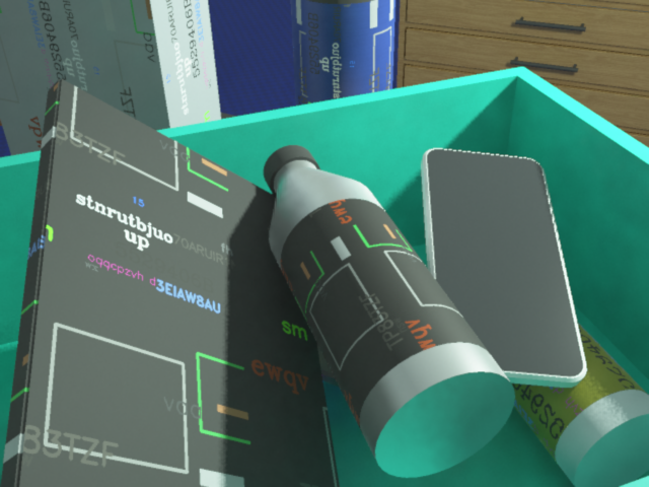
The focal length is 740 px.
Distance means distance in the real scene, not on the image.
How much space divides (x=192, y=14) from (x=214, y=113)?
0.077m

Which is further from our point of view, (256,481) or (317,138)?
(317,138)

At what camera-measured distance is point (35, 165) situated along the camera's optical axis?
1.291ft

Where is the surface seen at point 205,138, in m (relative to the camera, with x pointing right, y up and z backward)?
(-0.068, 0.060, -0.419)

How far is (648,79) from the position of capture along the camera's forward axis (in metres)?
1.764

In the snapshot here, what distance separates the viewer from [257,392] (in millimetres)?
315

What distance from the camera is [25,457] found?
0.223 meters

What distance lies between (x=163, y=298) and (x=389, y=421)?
4.17 inches

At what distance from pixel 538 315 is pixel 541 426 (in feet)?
0.174

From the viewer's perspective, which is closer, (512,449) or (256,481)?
(256,481)

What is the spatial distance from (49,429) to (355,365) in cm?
11.2

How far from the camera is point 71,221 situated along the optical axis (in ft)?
0.940

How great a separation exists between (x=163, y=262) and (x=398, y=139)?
20.4 cm

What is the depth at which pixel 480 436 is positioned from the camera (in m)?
0.292

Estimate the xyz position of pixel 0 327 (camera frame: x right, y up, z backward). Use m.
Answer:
(-0.194, -0.050, -0.440)

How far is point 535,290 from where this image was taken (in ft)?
1.195

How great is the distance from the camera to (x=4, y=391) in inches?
16.39

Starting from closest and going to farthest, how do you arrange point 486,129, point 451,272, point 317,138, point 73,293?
point 73,293
point 451,272
point 317,138
point 486,129

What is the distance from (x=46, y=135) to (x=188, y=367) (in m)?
0.116

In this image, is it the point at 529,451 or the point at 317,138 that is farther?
the point at 317,138

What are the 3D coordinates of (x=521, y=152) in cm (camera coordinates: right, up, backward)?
(13.0, 6.0, -48.5)

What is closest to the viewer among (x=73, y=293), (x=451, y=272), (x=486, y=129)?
(x=73, y=293)

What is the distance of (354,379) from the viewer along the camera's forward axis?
0.282 metres
